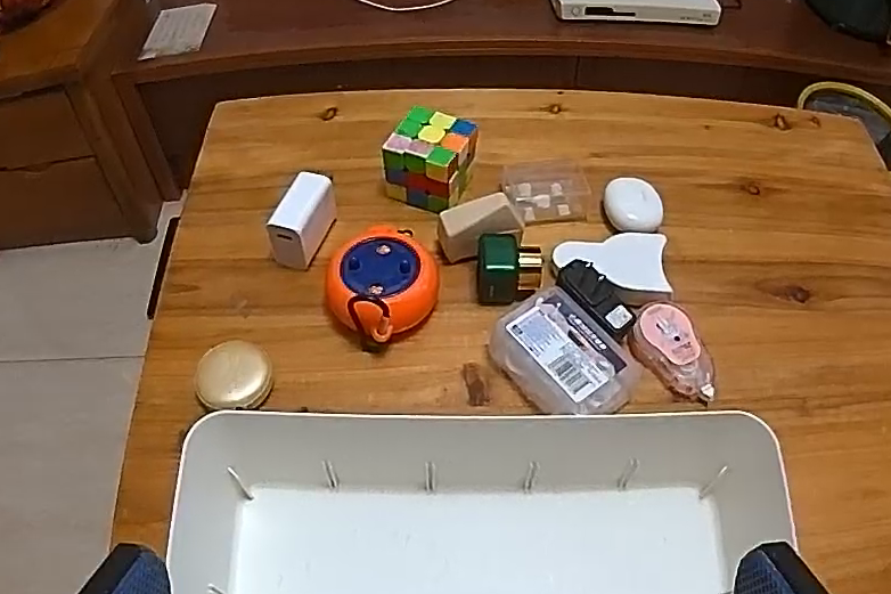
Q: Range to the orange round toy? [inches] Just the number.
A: 19
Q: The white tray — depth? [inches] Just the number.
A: 15
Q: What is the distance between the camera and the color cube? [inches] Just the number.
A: 21
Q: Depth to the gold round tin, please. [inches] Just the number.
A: 19
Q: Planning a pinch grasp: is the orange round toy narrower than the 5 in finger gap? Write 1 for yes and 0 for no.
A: 1
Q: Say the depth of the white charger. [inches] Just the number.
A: 20
